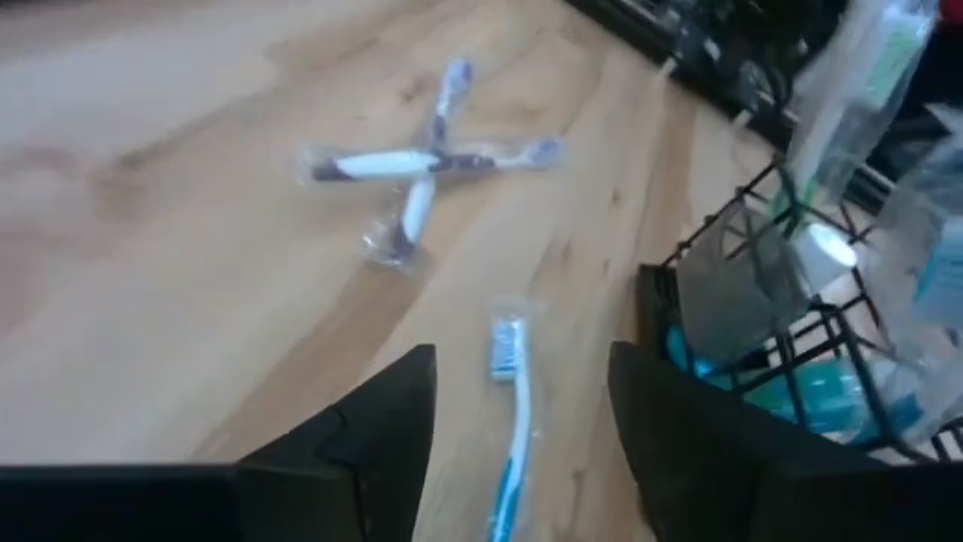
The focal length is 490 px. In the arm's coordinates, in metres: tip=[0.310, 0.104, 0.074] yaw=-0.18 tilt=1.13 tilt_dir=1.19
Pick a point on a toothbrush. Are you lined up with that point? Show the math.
Toothbrush: pixel (509, 345)
Where the gripper would land if lowered straight down: (413, 486)
Offset right in the picture ≈ 0.039 m
Offset up in the picture ≈ 0.067 m
Picture right, in the arm's axes = (cos(yaw), sin(yaw)) = (cos(-0.18), sin(-0.18)) = (0.984, -0.179)
Picture up, in the arm's axes = (-sin(yaw), cos(yaw)) = (0.179, 0.984)
Move = offset right * picture right + offset up * picture up = 0.039 * (0.984, -0.179) + 0.067 * (0.179, 0.984) = (0.050, 0.059) m
Goal = tip + move = (0.310, 0.104) + (0.050, 0.059) = (0.360, 0.163) m
Distance to move = sqrt(0.050^2 + 0.059^2) = 0.077 m
Lined up (within 0.02 m)? 0.077 >= 0.02, so no
